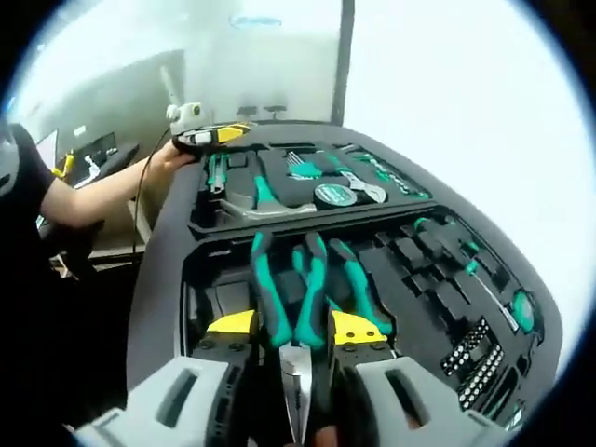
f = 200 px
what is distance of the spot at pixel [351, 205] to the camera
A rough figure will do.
23 cm
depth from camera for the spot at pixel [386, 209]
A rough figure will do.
23 cm
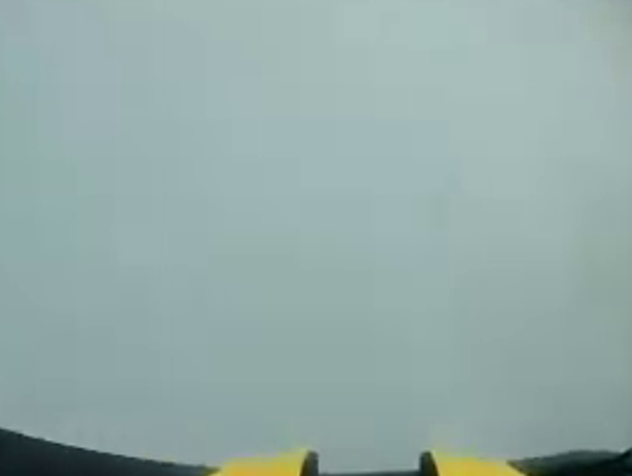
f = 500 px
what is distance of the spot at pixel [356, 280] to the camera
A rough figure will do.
71 cm
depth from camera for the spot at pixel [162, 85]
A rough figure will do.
69 cm
